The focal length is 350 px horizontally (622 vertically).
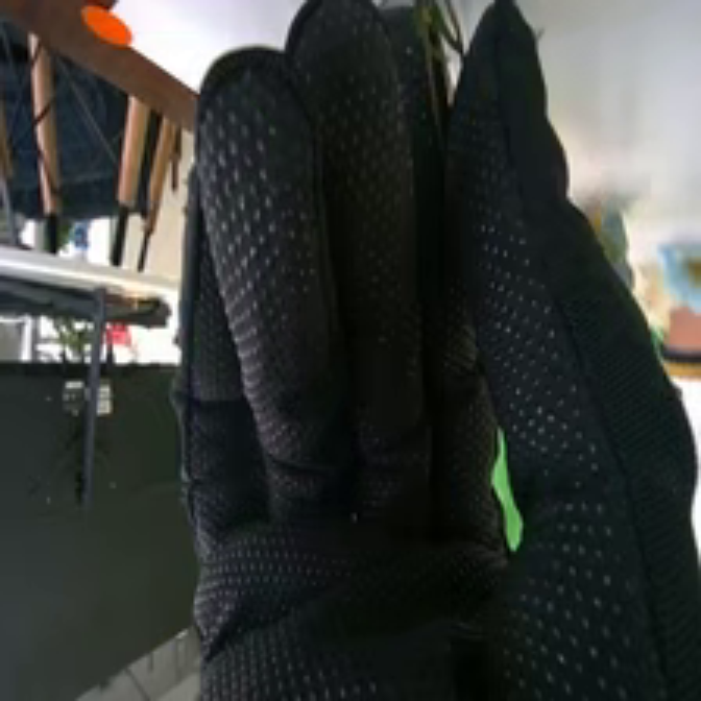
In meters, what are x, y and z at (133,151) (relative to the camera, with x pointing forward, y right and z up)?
(0.687, -0.433, 0.216)

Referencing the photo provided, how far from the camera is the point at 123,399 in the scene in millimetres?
713

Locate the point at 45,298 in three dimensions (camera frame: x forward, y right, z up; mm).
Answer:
(596, -525, 47)

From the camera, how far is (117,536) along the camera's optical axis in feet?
2.29

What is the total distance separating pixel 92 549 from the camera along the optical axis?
0.67 metres

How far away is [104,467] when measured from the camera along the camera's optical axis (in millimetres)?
685

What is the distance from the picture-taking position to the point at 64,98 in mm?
839

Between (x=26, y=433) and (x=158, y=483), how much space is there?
0.750ft

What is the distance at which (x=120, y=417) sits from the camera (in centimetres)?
70.9

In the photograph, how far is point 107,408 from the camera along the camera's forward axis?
0.69 m

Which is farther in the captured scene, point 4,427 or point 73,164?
point 73,164

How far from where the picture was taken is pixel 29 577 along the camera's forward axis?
0.60 metres

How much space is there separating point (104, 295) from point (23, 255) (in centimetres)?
11.7

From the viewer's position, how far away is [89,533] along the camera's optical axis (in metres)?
0.66

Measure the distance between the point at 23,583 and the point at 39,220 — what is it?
50.1 cm

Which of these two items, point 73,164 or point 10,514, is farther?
point 73,164

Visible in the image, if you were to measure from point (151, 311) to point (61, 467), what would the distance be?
21.9cm

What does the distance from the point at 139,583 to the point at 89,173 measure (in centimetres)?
53.6

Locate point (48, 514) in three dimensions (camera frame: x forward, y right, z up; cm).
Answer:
(61.6, -53.7, -16.5)

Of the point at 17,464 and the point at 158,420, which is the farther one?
the point at 158,420

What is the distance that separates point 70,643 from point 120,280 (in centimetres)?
39.6
